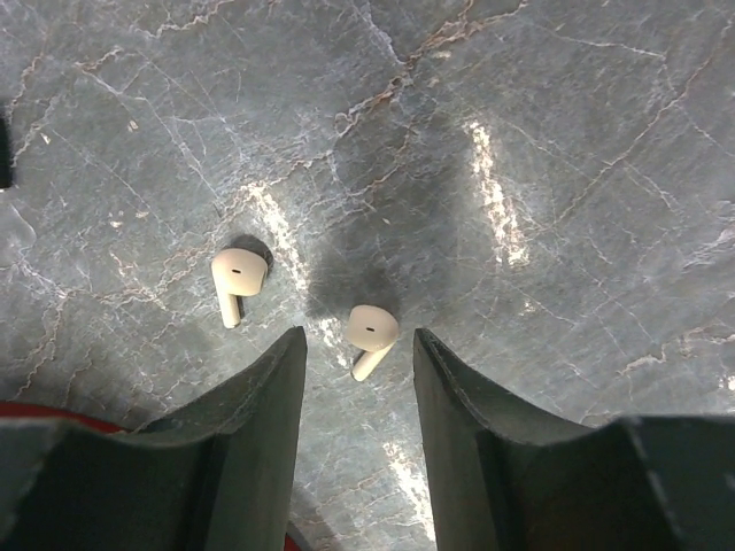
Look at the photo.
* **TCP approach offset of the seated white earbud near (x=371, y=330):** 0.2 inches
